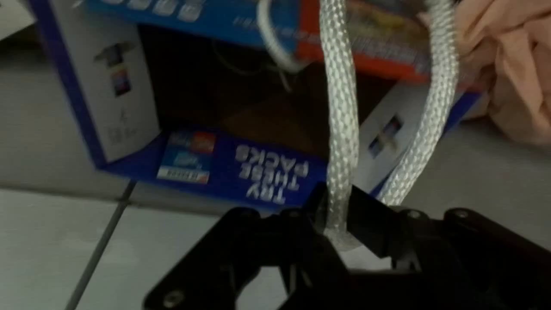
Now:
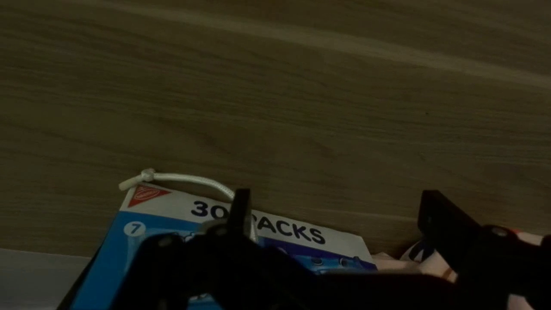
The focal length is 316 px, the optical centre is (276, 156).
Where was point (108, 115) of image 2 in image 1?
out of view
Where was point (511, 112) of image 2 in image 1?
out of view
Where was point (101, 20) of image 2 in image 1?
out of view
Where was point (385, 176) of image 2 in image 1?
out of view
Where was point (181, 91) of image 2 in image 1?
out of view
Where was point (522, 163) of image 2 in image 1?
out of view
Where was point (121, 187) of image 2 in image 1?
out of view
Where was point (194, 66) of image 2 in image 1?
out of view
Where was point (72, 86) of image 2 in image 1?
out of view
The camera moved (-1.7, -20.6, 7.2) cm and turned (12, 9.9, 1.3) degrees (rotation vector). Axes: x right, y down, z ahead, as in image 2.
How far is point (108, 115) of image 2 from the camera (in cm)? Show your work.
Match in image 1: out of view, so can't triangulate
Depth ~ 25.1 cm
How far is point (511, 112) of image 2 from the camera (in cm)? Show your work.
Match in image 1: out of view, so can't triangulate
Depth ~ 27.5 cm
